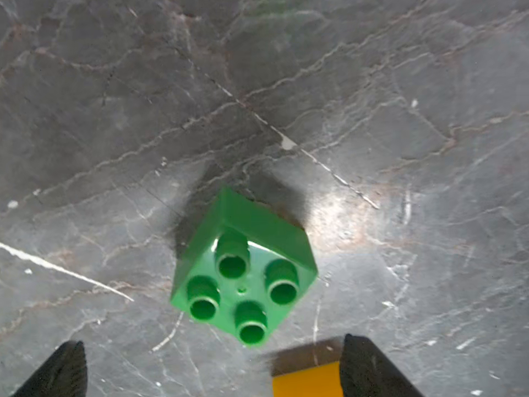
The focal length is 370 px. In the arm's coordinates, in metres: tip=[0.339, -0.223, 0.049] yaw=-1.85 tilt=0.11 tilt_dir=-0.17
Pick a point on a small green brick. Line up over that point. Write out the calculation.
Small green brick: pixel (246, 267)
Going straight down, the gripper lands at: (215, 327)
Gap right in the image ~ 0.008 m
Gap up in the image ~ 0.020 m
Image right, in the arm's axes = (cos(yaw), sin(yaw)) = (cos(-1.85), sin(-1.85)) = (-0.276, -0.961)
Image up, in the arm's axes = (-sin(yaw), cos(yaw)) = (0.961, -0.276)
Move = gap right * image right + gap up * image up = 0.008 * (-0.276, -0.961) + 0.020 * (0.961, -0.276) = (0.017, -0.013) m
Goal = tip + move = (0.339, -0.223) + (0.017, -0.013) = (0.356, -0.236) m
Distance to move = sqrt(0.017**2 + (-0.013)**2) = 0.021 m
Lined up to begin with (within 0.02 m)? 0.021 >= 0.02, so no
